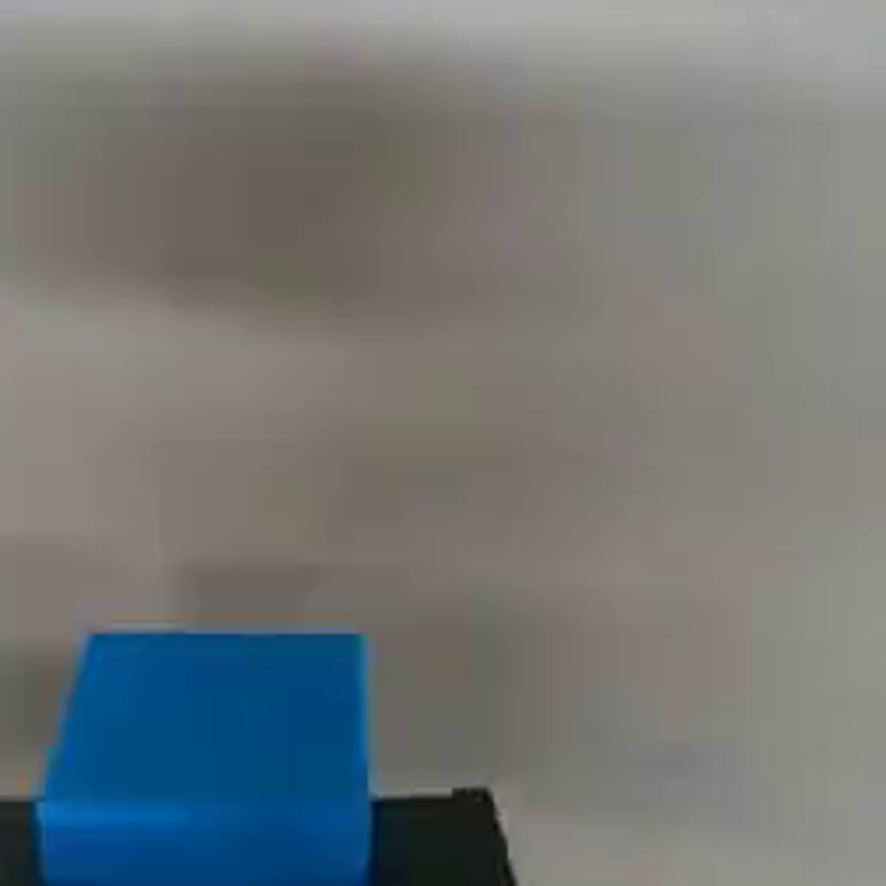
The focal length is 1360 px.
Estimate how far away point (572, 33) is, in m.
0.177
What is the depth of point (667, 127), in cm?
18.1
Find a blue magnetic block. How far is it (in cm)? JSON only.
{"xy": [204, 824], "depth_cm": 12.1}
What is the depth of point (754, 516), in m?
0.201
